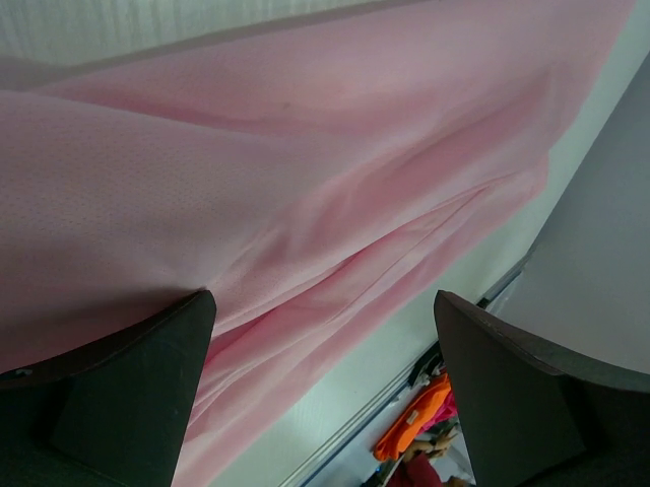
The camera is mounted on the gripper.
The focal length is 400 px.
- At what distance from the camera does the pink t-shirt at (254, 162) appear in meters? Round it. Tell me briefly.
- Somewhere near 0.12 meters.
- Less than 0.07 meters from the camera: is that where the surface at (273, 275) is? Reply YES or NO.
- NO
- need distance the surface at (164, 27) to the pink t-shirt at (254, 162)
Give it in meters. Round it. Tell me briefly.
- approx 0.04 meters
- the surface at (164, 27) further from lens than the surface at (126, 308)
Reply YES or NO.
- NO
